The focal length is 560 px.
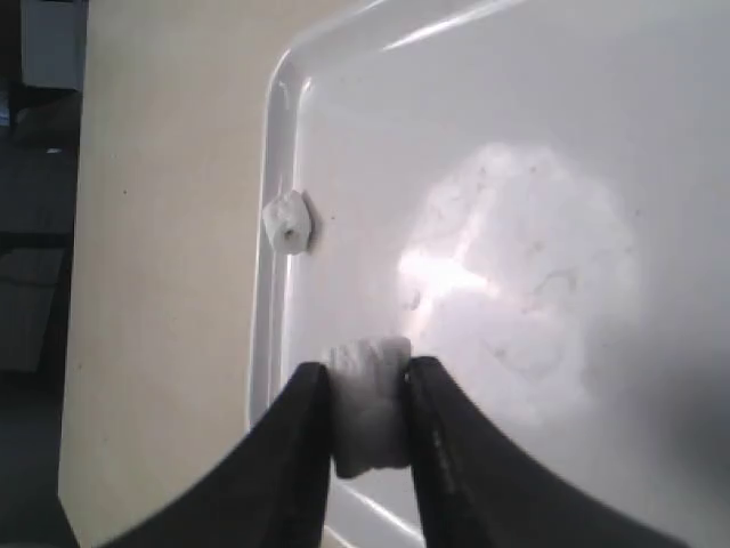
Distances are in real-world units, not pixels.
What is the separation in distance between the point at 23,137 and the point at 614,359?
1855mm

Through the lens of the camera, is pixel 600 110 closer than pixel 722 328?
No

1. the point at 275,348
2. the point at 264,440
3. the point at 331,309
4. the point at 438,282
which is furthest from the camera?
the point at 275,348

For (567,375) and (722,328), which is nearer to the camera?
(722,328)

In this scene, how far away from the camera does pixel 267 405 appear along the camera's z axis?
0.270 m

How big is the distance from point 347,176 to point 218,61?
0.558ft

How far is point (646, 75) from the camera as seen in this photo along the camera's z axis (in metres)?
0.131

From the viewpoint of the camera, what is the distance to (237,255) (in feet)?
1.031

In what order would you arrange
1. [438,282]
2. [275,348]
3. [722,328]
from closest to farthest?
[722,328], [438,282], [275,348]

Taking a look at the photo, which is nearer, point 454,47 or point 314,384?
point 314,384

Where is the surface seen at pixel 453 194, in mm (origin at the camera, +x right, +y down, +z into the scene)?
(29, -18, 179)

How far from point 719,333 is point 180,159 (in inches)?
13.99

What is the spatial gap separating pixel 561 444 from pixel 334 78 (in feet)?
0.549

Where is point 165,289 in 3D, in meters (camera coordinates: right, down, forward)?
(-0.144, 0.029, 0.412)

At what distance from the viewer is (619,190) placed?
135 millimetres

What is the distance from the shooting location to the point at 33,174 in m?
1.658

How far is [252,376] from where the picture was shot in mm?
272

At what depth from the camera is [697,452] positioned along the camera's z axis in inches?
4.68

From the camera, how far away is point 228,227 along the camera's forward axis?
32.6cm

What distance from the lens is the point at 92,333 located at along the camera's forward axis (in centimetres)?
59.5

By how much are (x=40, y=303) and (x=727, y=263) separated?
69.97 inches

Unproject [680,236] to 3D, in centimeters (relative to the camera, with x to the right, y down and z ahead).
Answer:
(6.9, -0.3, 12.4)

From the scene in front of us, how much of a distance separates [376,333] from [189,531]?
14.6cm
